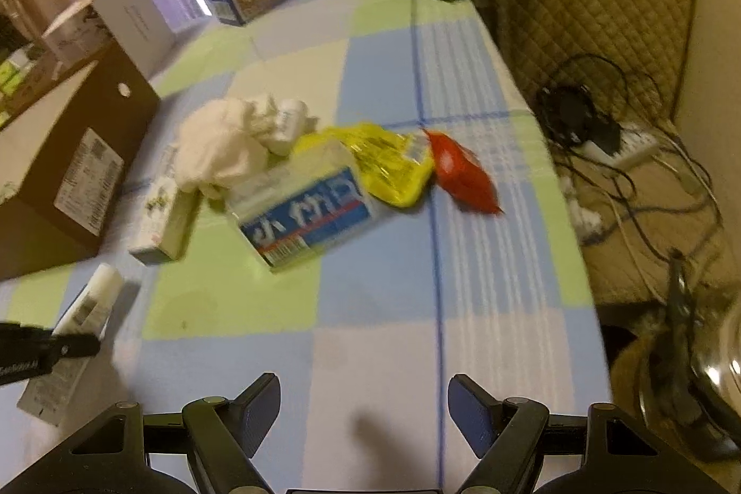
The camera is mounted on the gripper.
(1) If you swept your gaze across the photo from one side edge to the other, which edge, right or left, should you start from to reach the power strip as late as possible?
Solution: left
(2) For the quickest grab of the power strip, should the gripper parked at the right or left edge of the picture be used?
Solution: right
